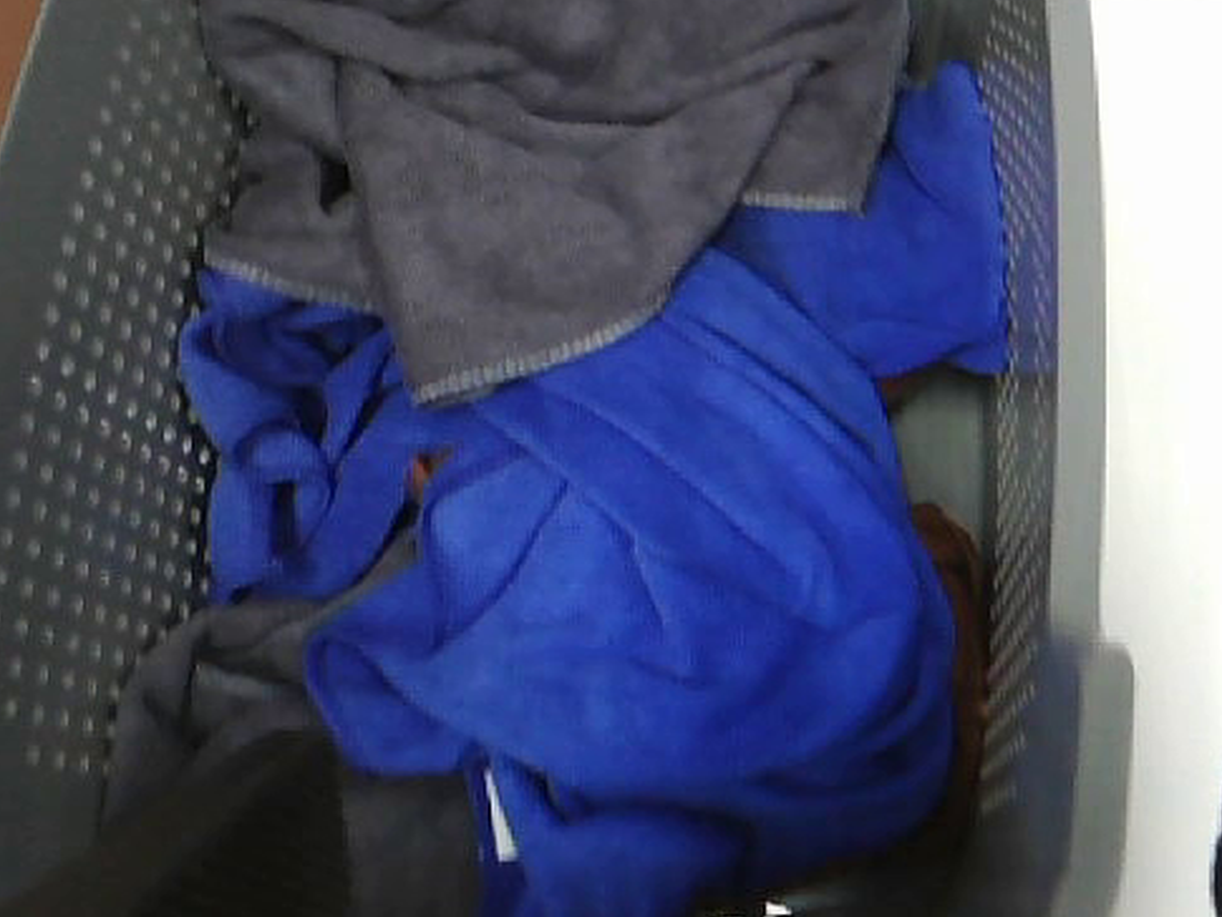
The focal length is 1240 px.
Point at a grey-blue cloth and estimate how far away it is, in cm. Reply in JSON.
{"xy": [510, 129], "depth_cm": 41.1}
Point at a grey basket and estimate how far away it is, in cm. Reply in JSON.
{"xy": [112, 172], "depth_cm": 35.2}
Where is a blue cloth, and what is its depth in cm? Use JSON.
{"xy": [666, 618], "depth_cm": 34.0}
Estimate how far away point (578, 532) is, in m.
0.346
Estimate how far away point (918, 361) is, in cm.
38.2
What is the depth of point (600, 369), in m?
0.360
